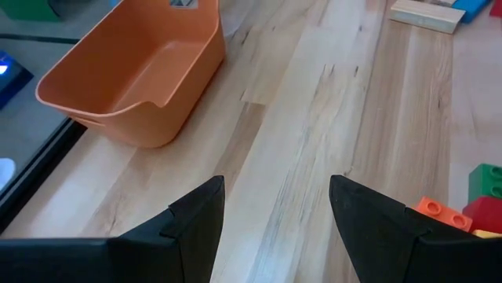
fingers-to-orange tub located at x=126, y=82 vertical offset, tool frame ... Up by 1.5 cm.
distance from fingertips to the green block located at x=485, y=177 ... 17.9 cm.
required lateral move for the orange tub located at x=126, y=82 ... Left.
